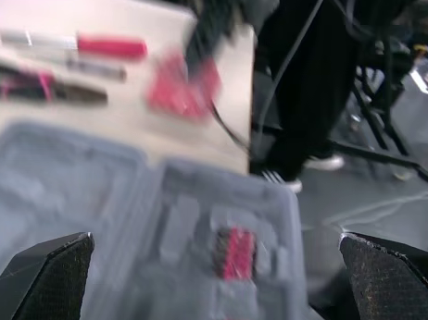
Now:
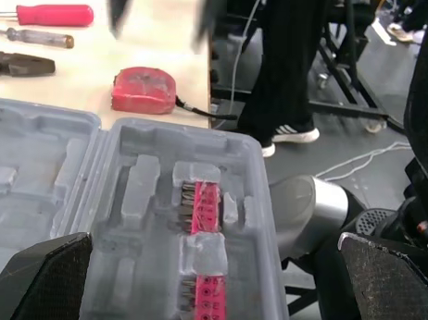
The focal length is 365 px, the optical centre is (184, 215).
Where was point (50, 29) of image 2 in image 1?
[106, 62]
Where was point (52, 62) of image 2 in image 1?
[105, 94]
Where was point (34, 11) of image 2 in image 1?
[93, 42]
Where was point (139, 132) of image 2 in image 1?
[182, 173]
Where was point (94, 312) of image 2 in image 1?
out of view
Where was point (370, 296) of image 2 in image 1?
on the gripper
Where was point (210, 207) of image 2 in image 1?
[245, 256]
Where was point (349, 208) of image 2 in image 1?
hidden
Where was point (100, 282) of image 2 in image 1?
[135, 318]
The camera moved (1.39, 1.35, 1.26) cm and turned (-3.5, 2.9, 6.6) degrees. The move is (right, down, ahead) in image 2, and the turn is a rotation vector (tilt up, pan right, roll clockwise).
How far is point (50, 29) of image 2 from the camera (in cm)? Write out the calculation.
Same point in image 1: (106, 62)
Lens distortion: small
Without the rotation = (106, 62) rotated by (3.5, -2.9, -6.6) degrees = (65, 44)
Disparity in x = 65 − 50 = 15 px
Pixels from centre = 65 − 184 = -119 px
Depth = (focal length × move right − pixels from centre × move ahead) ÷ disparity = (365 × 1.39 − (-119) × 1.26) ÷ 15 = (507.35 − (-149.94)) ÷ 15 = 657.29 ÷ 15 = 43.8 cm
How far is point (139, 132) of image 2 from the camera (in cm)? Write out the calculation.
Same point in image 1: (182, 173)
Lens distortion: small
Without the rotation = (182, 173) rotated by (3.5, -2.9, -6.6) degrees = (157, 152)
Disparity in y = 152 − 132 = 20 px
Pixels from centre = 152 − 215 = -63 px
Depth = (focal length × move down − pixels from centre × move ahead) ÷ disparity = (365 × 1.35 − (-63) × 1.26) ÷ 20 = (492.75 − (-79.38)) ÷ 20 = 572.13 ÷ 20 = 28.6 cm
